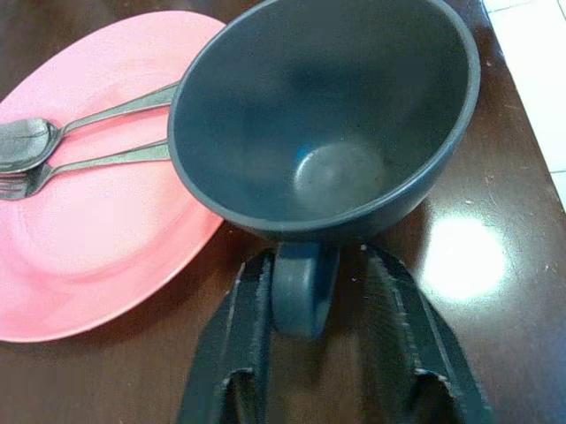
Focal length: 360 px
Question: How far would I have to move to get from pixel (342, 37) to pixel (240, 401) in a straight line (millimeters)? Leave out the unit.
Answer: 133

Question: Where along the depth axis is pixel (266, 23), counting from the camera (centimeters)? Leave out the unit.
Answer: 13.1

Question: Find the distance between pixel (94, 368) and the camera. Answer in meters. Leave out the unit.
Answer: 0.168

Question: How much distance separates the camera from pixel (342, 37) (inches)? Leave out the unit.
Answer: 5.6

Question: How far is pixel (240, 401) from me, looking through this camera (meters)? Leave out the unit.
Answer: 0.066

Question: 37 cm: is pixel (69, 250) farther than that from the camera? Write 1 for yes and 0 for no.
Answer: 0

